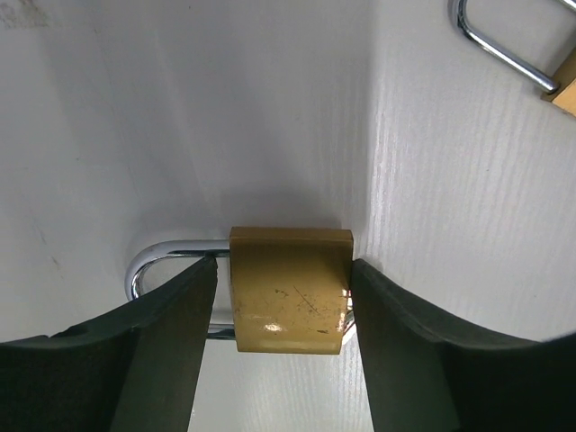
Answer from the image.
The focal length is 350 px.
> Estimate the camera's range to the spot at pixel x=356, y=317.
approx. 136 mm
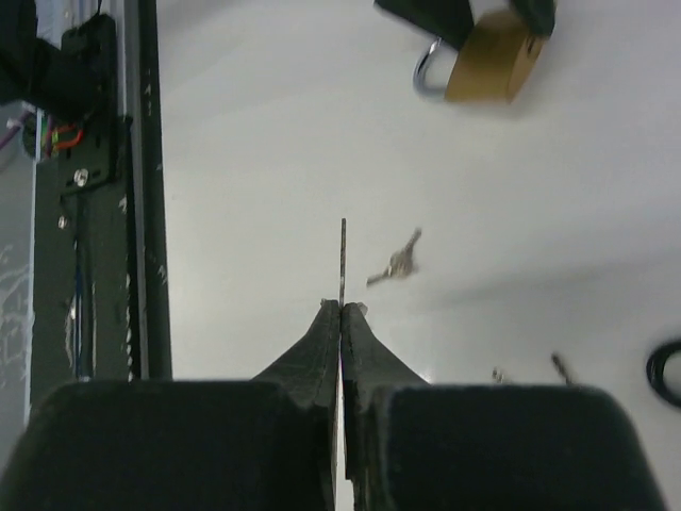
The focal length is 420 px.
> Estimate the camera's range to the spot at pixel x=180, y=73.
approx. 409 mm
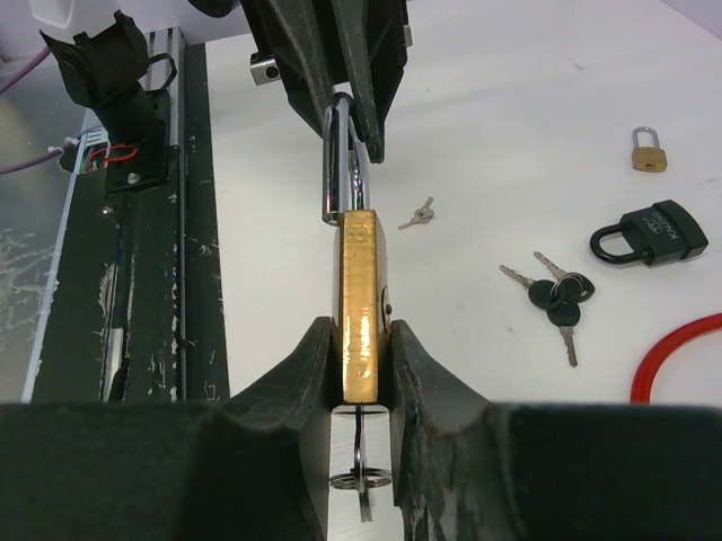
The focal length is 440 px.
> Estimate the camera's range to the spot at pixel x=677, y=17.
approx. 637 mm
